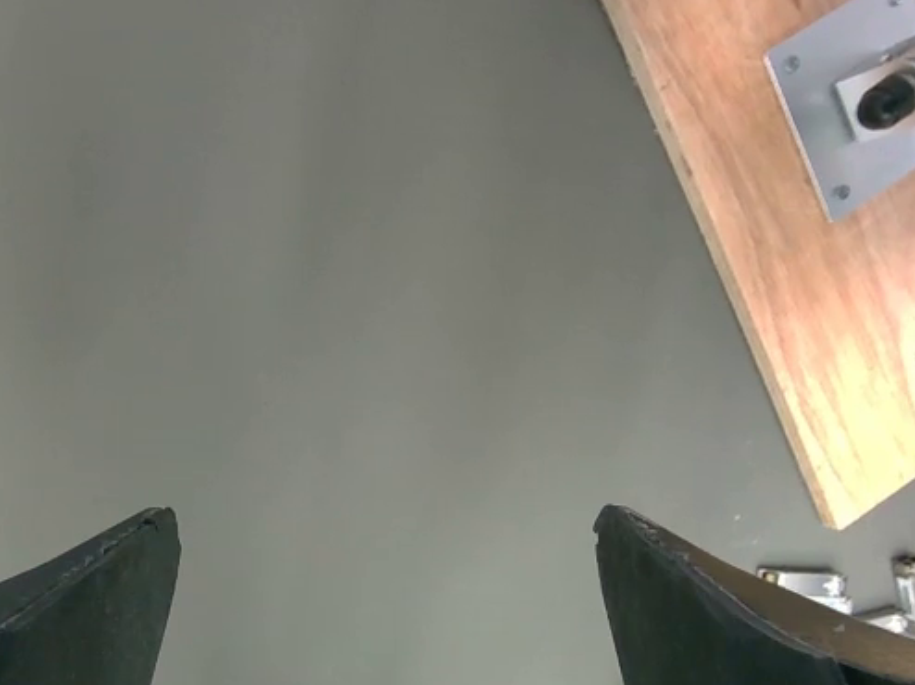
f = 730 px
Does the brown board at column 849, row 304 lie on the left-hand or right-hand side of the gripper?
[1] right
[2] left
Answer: 1
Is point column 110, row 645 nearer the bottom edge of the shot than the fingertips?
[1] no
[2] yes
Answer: 2
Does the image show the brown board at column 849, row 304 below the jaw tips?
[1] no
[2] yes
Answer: 1
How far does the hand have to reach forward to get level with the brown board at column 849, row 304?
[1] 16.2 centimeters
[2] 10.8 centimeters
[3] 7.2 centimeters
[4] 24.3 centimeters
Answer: 4
